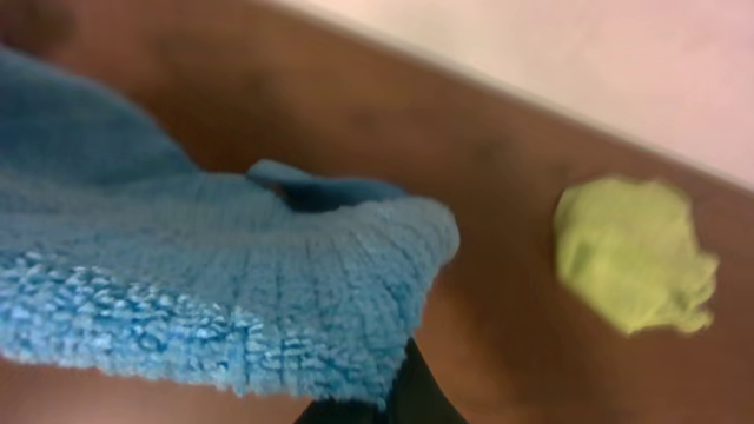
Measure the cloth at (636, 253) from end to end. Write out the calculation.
Actual span ≈ 15.6 cm
Opposite edges: (635, 181), (638, 330)
Span in pixels = √((638 - 635)² + (330 - 181)²) = 149 px
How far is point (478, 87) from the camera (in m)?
0.428
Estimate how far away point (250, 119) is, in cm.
34.5
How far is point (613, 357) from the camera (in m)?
0.362
